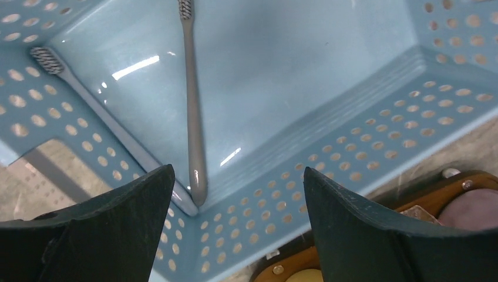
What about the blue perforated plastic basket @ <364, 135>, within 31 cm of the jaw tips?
yes

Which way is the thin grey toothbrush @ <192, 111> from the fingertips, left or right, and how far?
Around 4.2 cm left.

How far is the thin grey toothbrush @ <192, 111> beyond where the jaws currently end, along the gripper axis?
Approximately 7.6 cm.

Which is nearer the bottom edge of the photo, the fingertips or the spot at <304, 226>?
The spot at <304, 226> is closer to the bottom edge than the fingertips.

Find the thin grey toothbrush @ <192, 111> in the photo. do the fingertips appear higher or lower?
The fingertips are lower in the photo.

